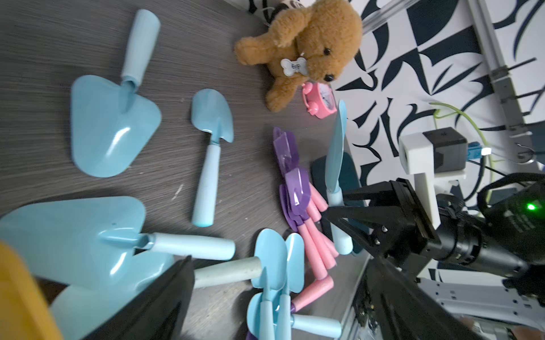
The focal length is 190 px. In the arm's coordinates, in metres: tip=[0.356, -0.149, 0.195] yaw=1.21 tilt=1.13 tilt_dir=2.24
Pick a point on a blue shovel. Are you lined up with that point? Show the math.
Blue shovel: pixel (116, 119)
Going straight down, the gripper lands at: (157, 262)
Offset right in the image ≈ -0.074 m
Offset up in the image ≈ 0.121 m
Image right, in the arm's axes = (cos(yaw), sin(yaw)) = (cos(1.21), sin(1.21)) = (0.353, 0.936)
Image up, in the arm's axes = (-sin(yaw), cos(yaw)) = (-0.936, 0.353)
Move = offset right × image right + offset up × image up = -0.074 × (0.353, 0.936) + 0.121 × (-0.936, 0.353) = (-0.139, -0.027) m
Goal = tip + move = (0.356, -0.149) + (-0.139, -0.027) = (0.217, -0.176) m
Length of the move = √((-0.139)² + (-0.027)²) = 0.142 m
Lined up (within 0.02 m)? 0.142 ≥ 0.02, so no
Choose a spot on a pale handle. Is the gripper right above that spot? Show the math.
Pale handle: pixel (243, 269)
Going straight down, the gripper lands at: (157, 262)
Offset right in the image ≈ 0.092 m
Offset up in the image ≈ -0.009 m
Image right, in the arm's axes = (cos(yaw), sin(yaw)) = (cos(1.21), sin(1.21)) = (0.353, 0.936)
Image up, in the arm's axes = (-sin(yaw), cos(yaw)) = (-0.936, 0.353)
Move = offset right × image right + offset up × image up = 0.092 × (0.353, 0.936) + (-0.009) × (-0.936, 0.353) = (0.041, 0.083) m
Goal = tip + move = (0.356, -0.149) + (0.041, 0.083) = (0.397, -0.066) m
Length of the move = √(0.041² + 0.083²) = 0.093 m
Lined up (within 0.02 m)? 0.093 ≥ 0.02, so no
